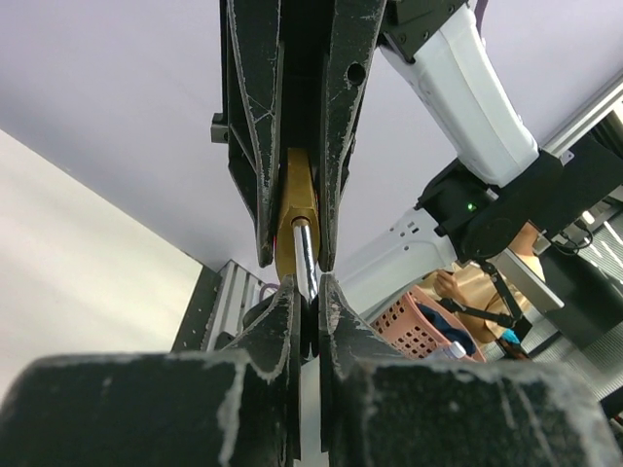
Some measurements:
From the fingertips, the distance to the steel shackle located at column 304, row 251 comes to 2.1cm.
